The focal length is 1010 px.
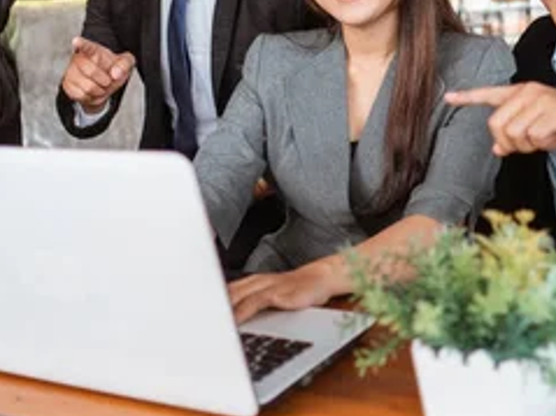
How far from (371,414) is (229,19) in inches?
62.0

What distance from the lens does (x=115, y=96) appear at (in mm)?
2297

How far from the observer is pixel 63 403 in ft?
3.23

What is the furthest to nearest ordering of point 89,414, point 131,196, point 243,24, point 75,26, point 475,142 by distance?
point 75,26
point 243,24
point 475,142
point 89,414
point 131,196

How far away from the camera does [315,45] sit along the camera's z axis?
1.77 meters

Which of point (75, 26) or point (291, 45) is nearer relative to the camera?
point (291, 45)

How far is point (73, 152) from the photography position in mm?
812

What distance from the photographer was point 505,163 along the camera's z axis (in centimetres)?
181

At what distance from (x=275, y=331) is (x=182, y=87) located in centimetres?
139

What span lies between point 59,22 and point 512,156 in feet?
9.96

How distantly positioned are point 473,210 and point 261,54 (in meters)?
0.49

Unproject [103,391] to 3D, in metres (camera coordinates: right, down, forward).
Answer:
(-0.17, 0.18, 0.99)

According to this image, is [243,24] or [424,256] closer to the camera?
[424,256]

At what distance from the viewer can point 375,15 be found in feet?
5.40

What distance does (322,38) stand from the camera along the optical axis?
1.78m

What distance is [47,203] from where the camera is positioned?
858mm

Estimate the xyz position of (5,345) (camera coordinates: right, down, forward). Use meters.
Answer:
(-0.27, 0.14, 1.02)

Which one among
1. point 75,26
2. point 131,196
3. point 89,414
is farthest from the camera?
point 75,26

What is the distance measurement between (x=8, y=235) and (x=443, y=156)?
80 centimetres

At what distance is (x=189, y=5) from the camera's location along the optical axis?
8.01ft

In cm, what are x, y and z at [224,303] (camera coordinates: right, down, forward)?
(-4, 7, 82)

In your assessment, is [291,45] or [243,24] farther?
[243,24]

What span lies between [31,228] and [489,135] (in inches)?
34.4
